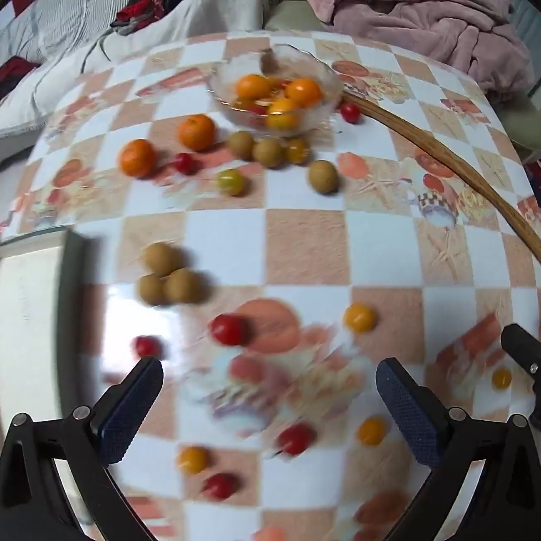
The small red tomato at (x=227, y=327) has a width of 22 mm.
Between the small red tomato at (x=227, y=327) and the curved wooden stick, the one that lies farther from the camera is the curved wooden stick.
